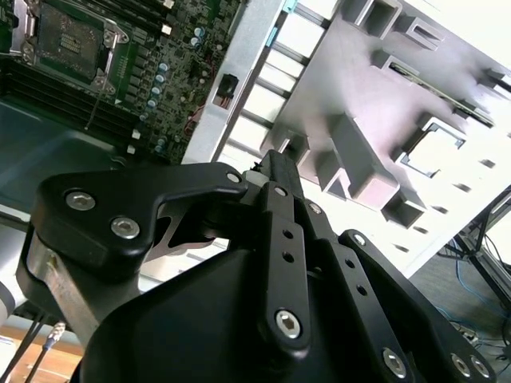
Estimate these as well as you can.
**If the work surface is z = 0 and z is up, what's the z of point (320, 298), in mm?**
293

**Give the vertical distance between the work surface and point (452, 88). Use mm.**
0

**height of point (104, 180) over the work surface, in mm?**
278

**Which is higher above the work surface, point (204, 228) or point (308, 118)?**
point (204, 228)

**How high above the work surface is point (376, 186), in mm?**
143

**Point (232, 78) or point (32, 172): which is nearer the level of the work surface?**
point (32, 172)

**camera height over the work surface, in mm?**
347

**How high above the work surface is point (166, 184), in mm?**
270

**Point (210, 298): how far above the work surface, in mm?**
303

